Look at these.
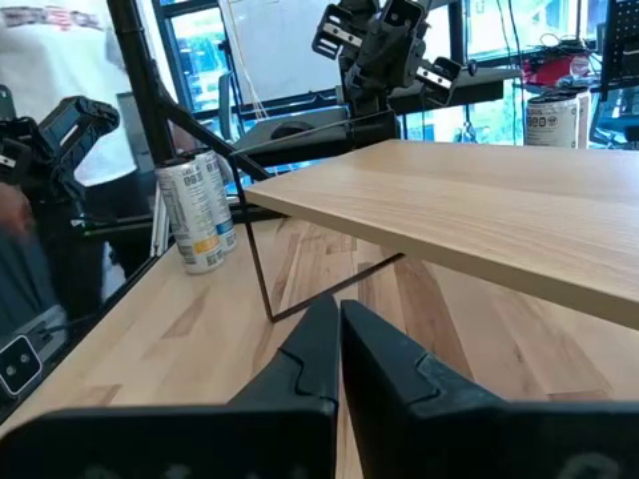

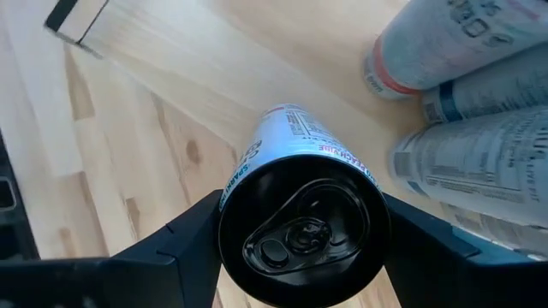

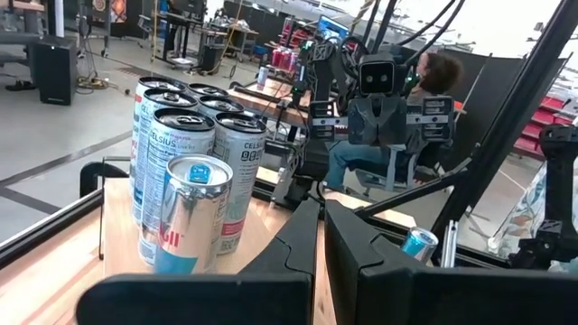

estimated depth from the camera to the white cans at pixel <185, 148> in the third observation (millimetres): 248
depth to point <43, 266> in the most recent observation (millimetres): 430
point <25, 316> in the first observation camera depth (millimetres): 2465
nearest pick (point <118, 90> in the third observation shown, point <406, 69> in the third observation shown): point <406, 69> in the third observation shown
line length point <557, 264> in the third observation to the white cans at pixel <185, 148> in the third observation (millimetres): 951
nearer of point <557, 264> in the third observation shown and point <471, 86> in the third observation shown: point <557, 264> in the third observation shown
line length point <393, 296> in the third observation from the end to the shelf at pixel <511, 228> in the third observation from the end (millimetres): 253
